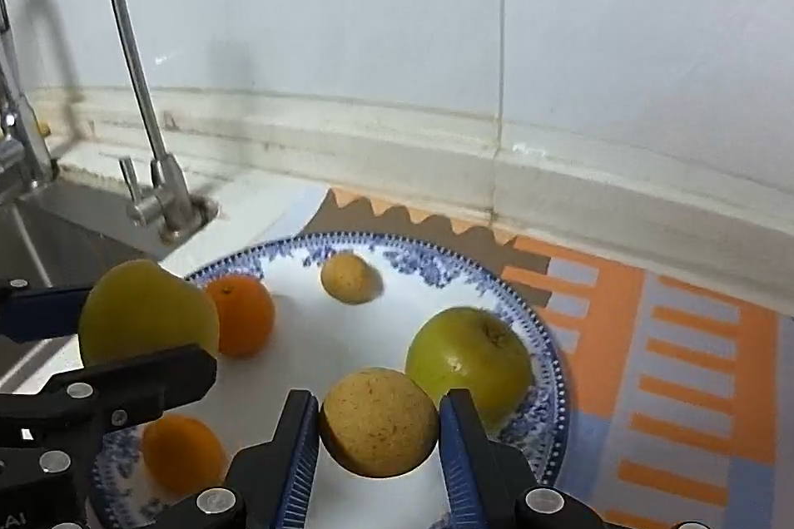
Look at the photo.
**If the tan speckled round fruit @ [379, 422] were moved to exactly where the smaller tan fruit @ [350, 277] is, would it look bigger in the photo?**
no

**Plotting raw top-origin pixel (x, y) centers on a standard y-up chart, which point sits nearer the chart's top, the tan speckled round fruit @ [379, 422] or the smaller tan fruit @ [350, 277]?**
the tan speckled round fruit

**If the photo were rotated 90 degrees clockwise, which would be further right: the smaller tan fruit @ [350, 277] or the tan speckled round fruit @ [379, 422]?**
the smaller tan fruit

